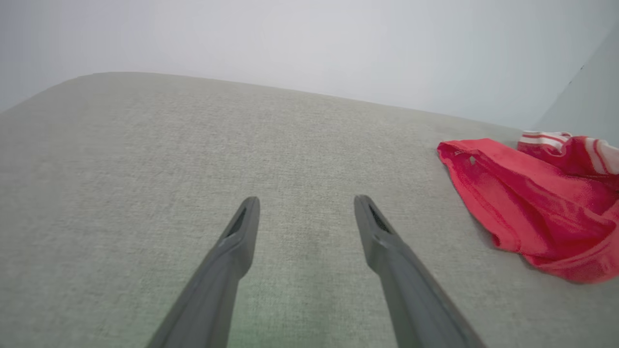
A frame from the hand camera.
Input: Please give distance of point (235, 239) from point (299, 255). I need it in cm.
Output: About 8.7 cm
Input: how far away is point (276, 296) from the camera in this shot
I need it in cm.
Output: About 13.8 cm
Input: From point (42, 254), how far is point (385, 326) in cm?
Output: About 20.9 cm
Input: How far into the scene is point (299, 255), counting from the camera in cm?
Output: About 15.7 cm
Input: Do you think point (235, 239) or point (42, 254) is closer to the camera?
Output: Point (235, 239)
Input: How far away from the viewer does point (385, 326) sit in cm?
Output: About 13.6 cm
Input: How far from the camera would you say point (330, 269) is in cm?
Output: About 15.3 cm
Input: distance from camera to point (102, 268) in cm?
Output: About 13.5 cm
